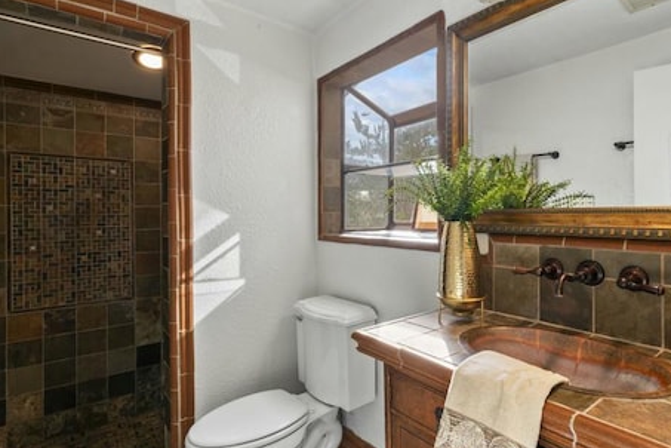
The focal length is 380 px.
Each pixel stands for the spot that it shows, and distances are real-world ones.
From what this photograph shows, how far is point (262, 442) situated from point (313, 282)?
34.2 inches

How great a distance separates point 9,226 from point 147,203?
74 centimetres

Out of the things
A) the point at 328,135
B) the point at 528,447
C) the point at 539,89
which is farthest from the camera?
the point at 328,135

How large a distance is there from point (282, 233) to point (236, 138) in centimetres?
54

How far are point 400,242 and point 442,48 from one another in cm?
78

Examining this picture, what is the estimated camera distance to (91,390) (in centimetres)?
276

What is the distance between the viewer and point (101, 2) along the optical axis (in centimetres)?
161

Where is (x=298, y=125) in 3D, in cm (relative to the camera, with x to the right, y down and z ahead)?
(-19, -55, 211)

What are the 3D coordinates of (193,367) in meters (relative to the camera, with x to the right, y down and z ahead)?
(-0.63, 0.65, 1.83)

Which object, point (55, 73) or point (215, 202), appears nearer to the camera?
point (215, 202)

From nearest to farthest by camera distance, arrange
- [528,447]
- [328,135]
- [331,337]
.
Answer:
[528,447], [331,337], [328,135]

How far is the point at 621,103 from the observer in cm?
93

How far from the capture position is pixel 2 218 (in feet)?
8.16

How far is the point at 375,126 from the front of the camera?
2.00 m

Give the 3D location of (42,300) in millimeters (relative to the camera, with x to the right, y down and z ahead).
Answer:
(-1824, 473, 2623)

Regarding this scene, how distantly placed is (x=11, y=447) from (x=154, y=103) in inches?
89.0

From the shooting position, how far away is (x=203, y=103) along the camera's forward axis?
6.00 ft

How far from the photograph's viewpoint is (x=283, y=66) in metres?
2.06

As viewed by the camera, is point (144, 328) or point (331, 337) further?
point (144, 328)

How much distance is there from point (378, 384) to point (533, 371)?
1144mm

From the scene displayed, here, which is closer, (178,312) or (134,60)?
(178,312)

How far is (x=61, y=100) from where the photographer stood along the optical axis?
265 centimetres

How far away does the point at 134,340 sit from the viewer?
9.61 ft
